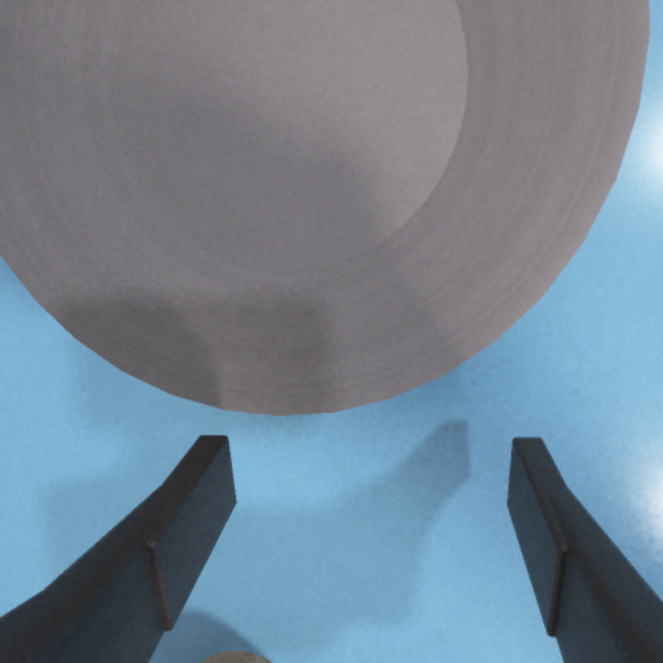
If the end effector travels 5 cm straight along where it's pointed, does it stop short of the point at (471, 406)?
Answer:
No.
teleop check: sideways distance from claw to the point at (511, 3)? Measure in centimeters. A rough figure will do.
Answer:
3 cm right.
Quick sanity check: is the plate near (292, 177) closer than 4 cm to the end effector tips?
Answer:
No.
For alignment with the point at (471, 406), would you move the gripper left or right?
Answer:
Right.
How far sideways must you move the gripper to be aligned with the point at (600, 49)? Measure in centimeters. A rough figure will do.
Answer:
5 cm right.
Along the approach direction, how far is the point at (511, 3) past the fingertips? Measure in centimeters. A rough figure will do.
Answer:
4 cm.
